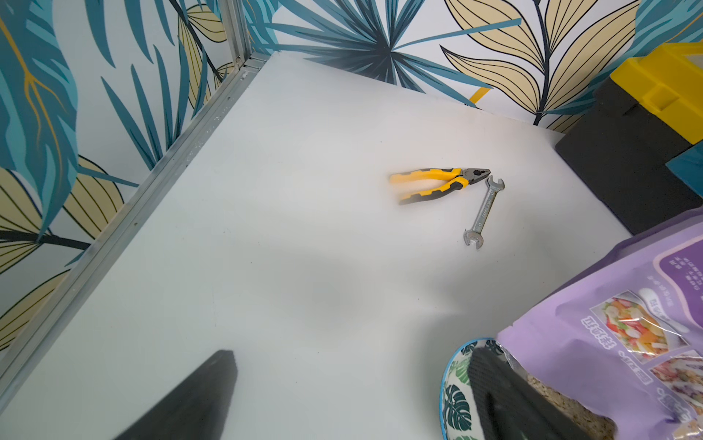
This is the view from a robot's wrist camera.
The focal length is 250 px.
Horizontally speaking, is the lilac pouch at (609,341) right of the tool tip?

Yep

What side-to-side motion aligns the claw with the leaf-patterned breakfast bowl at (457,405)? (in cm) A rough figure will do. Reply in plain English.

The lateral shift required before the jaws line up with the leaf-patterned breakfast bowl at (457,405) is 9 centimetres right.

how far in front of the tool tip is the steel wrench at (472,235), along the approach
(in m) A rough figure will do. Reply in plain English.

In the gripper's forward direction, the gap from the tips to the steel wrench at (472,235) measures 0.24 metres.

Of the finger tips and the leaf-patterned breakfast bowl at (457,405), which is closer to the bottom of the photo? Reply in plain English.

The leaf-patterned breakfast bowl at (457,405) is closer to the bottom edge than the finger tips.

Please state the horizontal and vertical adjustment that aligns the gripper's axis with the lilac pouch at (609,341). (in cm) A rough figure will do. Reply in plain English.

Aligning the claw with the lilac pouch at (609,341) in the tool frame takes 17 centimetres right and 5 centimetres down.

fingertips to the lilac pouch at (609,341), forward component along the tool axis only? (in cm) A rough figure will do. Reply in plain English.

Counting only the direction the gripper points, the lilac pouch at (609,341) is ahead of the jaw tips by 5 centimetres.

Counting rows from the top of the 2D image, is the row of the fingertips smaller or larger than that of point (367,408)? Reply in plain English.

The row number is smaller for the fingertips.

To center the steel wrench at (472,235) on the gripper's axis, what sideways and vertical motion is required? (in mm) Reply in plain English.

The sideways and vertical offset from the gripper's axis to the steel wrench at (472,235) is 175 millimetres right and 94 millimetres down.

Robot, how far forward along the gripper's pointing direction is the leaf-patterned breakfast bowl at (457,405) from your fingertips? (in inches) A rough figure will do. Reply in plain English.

The forward offset of the leaf-patterned breakfast bowl at (457,405) from the gripper's fingertips along the gripper's pointing direction is 2 inches.

